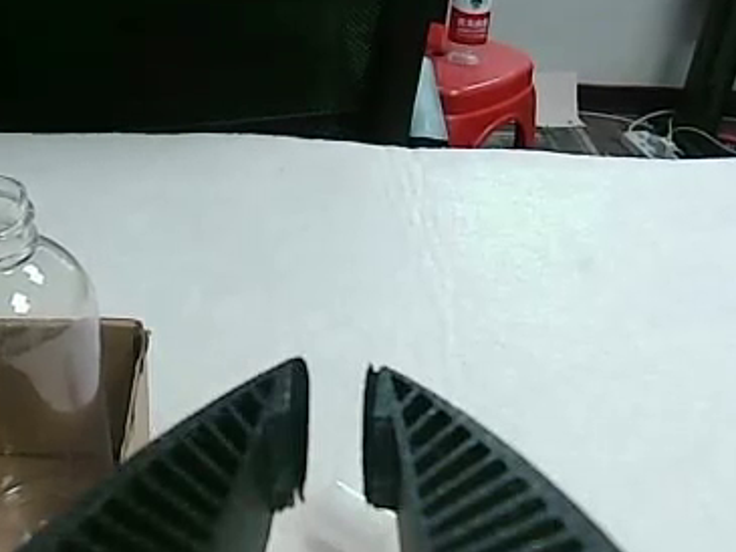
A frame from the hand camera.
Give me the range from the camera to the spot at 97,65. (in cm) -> 63.1cm or so.
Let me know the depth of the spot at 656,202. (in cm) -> I'd estimate 47.4cm.
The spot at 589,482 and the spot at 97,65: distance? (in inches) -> It's about 18.5in.
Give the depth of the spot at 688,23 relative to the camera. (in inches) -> The camera is 89.0in from the spot at 688,23.
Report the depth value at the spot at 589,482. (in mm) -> The depth is 309mm.
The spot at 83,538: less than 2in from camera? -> no
